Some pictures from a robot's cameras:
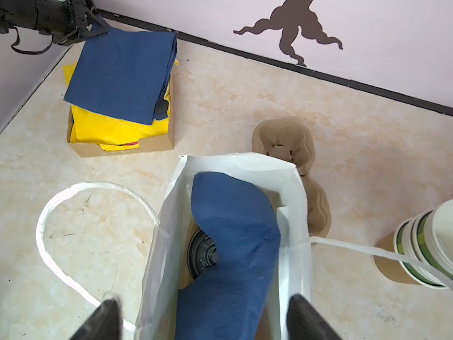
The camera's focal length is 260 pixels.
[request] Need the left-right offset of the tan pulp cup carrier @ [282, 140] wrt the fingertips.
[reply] 16.4 cm right
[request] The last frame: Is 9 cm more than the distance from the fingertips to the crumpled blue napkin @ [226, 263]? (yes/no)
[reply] no
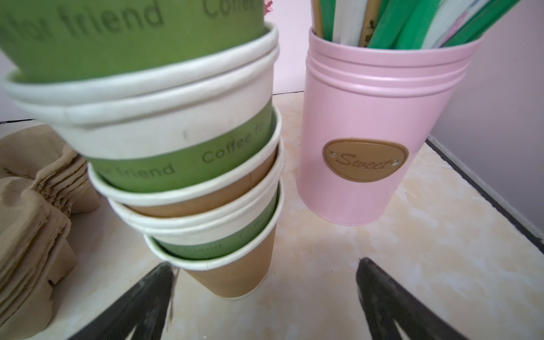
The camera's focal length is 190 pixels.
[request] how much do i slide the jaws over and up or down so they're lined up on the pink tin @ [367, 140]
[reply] 7.2 cm right, 4.1 cm up
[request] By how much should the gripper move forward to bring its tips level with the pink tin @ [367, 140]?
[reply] 5.9 cm
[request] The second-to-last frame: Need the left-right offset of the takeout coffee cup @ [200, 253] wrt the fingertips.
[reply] 0.2 cm right
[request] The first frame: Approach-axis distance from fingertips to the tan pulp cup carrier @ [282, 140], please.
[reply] 40.6 cm
